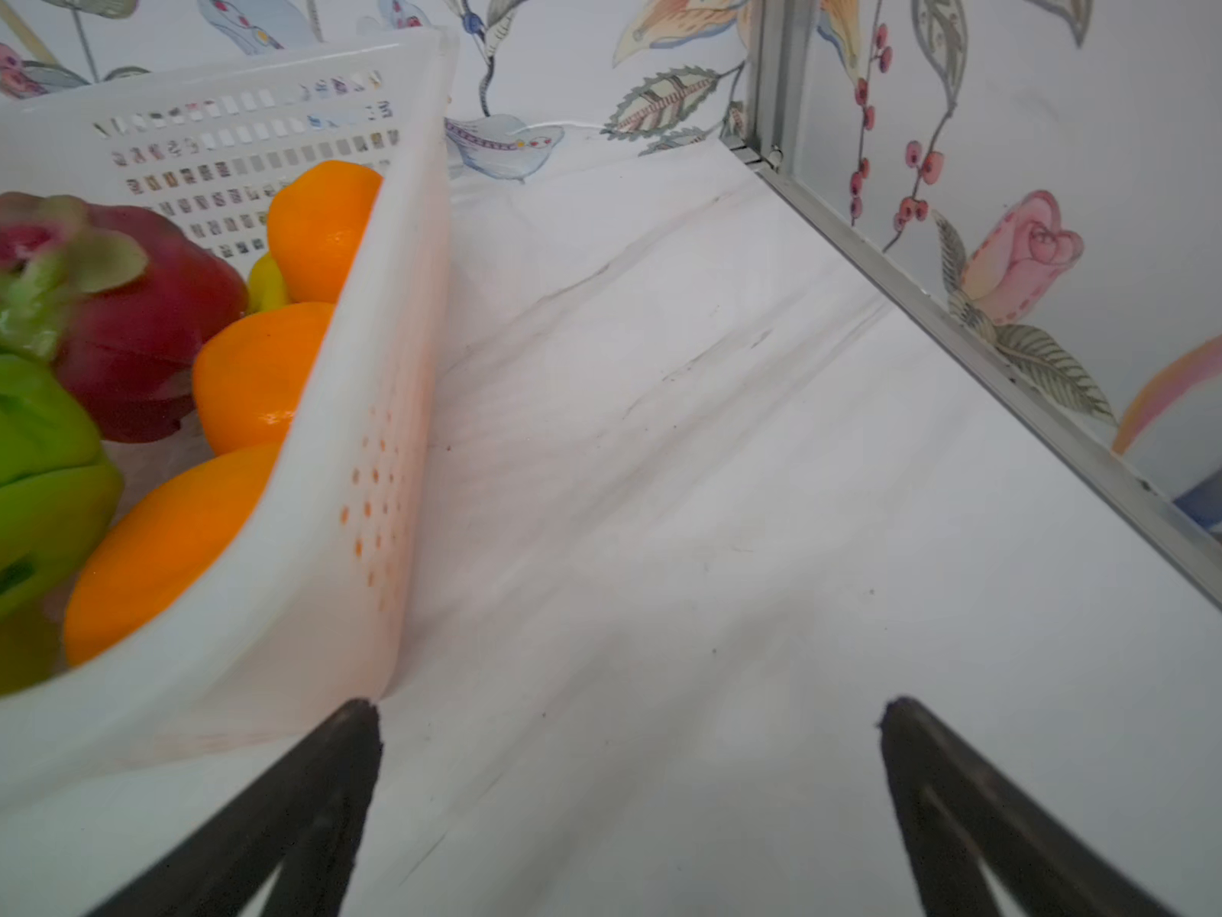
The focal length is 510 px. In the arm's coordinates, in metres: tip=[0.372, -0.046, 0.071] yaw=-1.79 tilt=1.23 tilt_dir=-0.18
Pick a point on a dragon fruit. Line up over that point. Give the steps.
Dragon fruit: pixel (140, 318)
Spot straight below the gripper: (643, 799)
Error right in the image ≈ -0.169 m
Error up in the image ≈ 0.126 m
Image right, in the arm's axes = (cos(yaw), sin(yaw)) = (cos(-1.79), sin(-1.79)) = (-0.217, -0.976)
Image up, in the arm's axes = (-sin(yaw), cos(yaw)) = (0.976, -0.217)
Move = error right * image right + error up * image up = -0.169 * (-0.217, -0.976) + 0.126 * (0.976, -0.217) = (0.160, 0.138) m
New position = tip + move = (0.372, -0.046) + (0.160, 0.138) = (0.532, 0.092) m
Length of the move = sqrt(0.160^2 + 0.138^2) = 0.211 m
Lined up already (within 0.02 m)? 0.211 >= 0.02, so no
